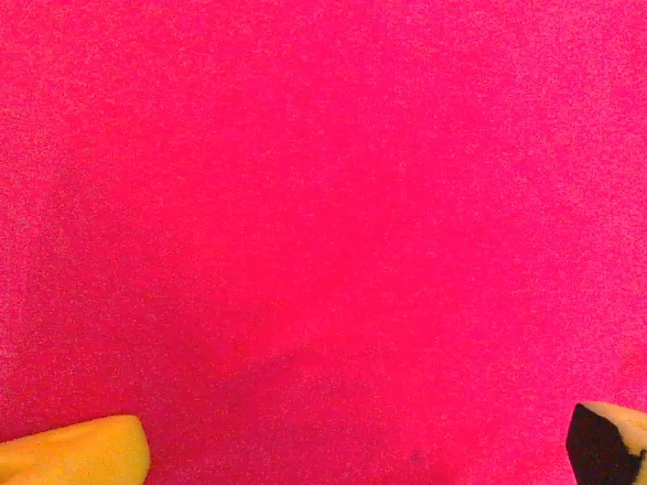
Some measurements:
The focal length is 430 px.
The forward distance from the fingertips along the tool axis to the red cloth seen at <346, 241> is 0.03 metres.
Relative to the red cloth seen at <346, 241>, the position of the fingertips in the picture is lower.
